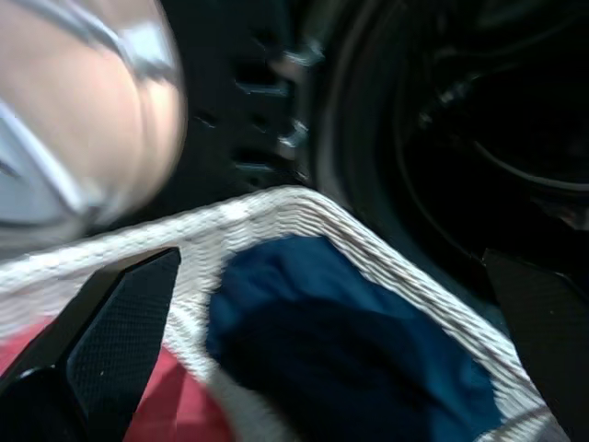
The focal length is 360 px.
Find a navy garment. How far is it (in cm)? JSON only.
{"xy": [356, 366], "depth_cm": 20.6}
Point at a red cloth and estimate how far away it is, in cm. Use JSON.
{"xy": [179, 412], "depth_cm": 18.2}
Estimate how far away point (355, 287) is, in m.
0.244
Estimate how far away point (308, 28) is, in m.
0.232
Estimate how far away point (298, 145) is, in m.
0.289
